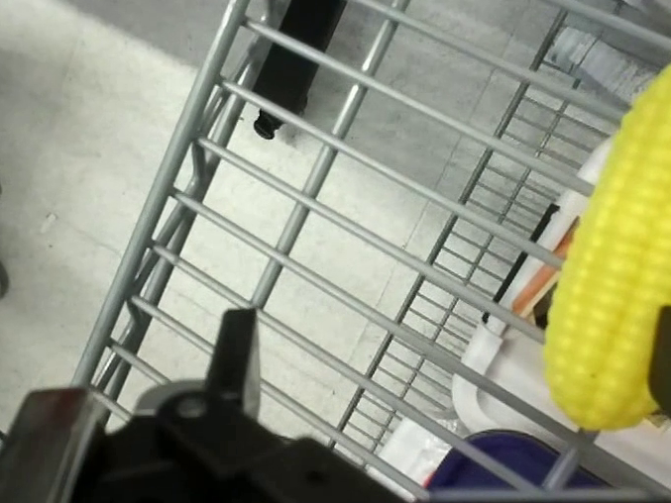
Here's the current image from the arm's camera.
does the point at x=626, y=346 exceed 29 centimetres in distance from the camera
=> no
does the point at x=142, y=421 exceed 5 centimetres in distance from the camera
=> yes
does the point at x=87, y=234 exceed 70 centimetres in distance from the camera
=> yes
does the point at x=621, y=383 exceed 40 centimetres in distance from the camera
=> no
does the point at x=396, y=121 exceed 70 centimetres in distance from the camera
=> yes
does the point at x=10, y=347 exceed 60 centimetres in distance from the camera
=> yes
